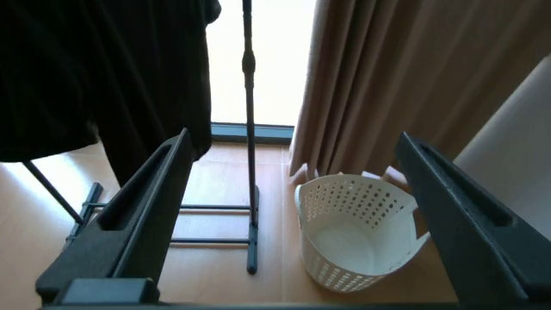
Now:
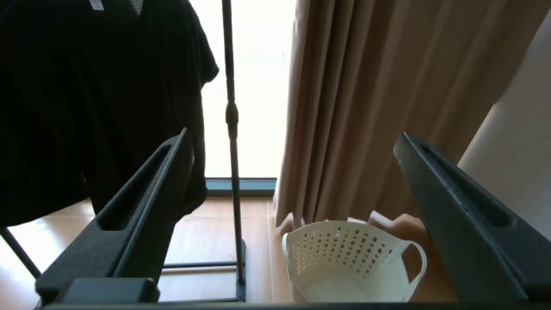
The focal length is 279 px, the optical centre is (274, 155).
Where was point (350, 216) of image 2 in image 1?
[365, 170]
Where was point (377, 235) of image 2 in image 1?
[390, 191]
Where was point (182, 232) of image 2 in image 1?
[198, 175]
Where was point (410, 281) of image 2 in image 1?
[418, 237]
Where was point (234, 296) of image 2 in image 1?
[247, 238]
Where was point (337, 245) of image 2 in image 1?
[349, 198]
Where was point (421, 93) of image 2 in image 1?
[460, 42]
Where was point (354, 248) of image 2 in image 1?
[365, 201]
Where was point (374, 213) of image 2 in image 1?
[390, 168]
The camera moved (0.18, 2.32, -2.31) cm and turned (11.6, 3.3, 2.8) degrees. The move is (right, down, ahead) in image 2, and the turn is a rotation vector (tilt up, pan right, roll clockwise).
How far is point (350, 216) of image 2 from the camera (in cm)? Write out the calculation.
Match in image 1: (365, 170)
Lens distortion: small
Without the rotation = (365, 170) rotated by (-11.6, -3.3, -2.8) degrees = (352, 223)
Parallax in y = 223 − 216 = 7 px, too small to triangulate
Depth by eye ≈ 135.8 cm
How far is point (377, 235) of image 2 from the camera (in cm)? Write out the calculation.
Match in image 1: (390, 191)
Lens distortion: small
Without the rotation = (390, 191) rotated by (-11.6, -3.3, -2.8) degrees = (379, 244)
Parallax in y = 244 − 235 = 9 px, too small to triangulate
Depth by eye ≈ 101.7 cm
